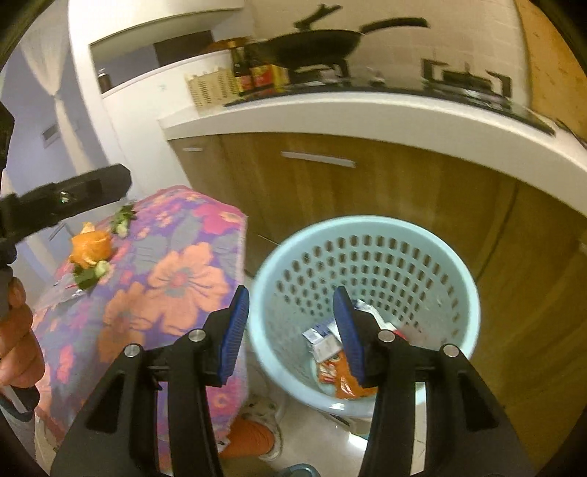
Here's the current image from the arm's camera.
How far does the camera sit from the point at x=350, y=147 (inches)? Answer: It's 12in away.
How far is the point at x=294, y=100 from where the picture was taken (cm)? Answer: Around 31cm.
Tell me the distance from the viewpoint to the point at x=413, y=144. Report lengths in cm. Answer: It's 22cm away.
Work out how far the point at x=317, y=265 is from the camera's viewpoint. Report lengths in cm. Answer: The camera is 36cm from the point at x=317, y=265.
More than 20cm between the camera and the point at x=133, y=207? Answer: yes
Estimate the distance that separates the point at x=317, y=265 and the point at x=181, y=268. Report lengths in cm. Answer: That's roughly 21cm.
